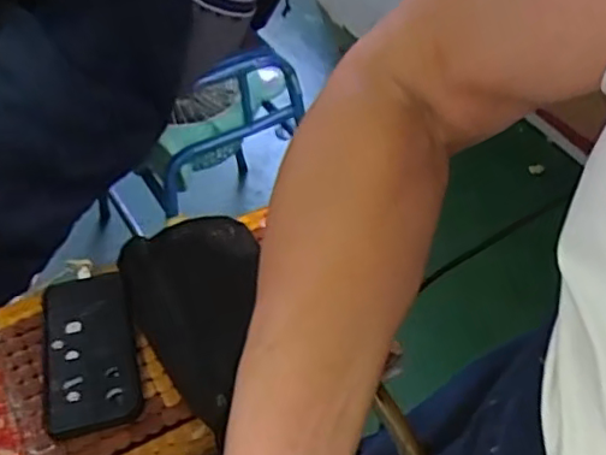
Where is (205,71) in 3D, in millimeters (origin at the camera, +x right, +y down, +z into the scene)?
(-132, -211, 972)

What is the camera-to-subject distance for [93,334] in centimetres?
65.2

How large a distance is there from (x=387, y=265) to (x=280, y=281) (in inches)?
2.16

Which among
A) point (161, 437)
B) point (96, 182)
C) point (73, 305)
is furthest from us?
point (96, 182)

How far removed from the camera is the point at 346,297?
32.7cm

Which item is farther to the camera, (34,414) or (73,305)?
(73,305)

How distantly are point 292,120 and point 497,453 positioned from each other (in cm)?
80.6

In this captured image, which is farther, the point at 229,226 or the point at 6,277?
the point at 6,277

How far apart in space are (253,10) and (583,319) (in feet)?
2.634

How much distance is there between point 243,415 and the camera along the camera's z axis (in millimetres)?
298

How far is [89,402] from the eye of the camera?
598 mm

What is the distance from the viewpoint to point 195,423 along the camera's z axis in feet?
1.943

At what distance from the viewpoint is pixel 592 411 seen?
0.289m

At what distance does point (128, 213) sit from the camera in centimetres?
139.9

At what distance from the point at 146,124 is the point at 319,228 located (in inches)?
25.81

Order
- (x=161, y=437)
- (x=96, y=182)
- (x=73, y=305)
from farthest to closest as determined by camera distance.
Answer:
(x=96, y=182) → (x=73, y=305) → (x=161, y=437)

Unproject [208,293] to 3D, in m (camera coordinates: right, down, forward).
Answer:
(-0.091, 0.065, 0.684)

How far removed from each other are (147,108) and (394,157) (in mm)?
648

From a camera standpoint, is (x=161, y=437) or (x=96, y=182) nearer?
(x=161, y=437)

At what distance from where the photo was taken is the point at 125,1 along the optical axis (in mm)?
814

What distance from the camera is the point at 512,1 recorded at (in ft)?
0.966

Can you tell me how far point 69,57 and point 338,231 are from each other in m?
0.595

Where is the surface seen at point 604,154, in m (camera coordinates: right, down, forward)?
(0.125, -0.030, 0.284)
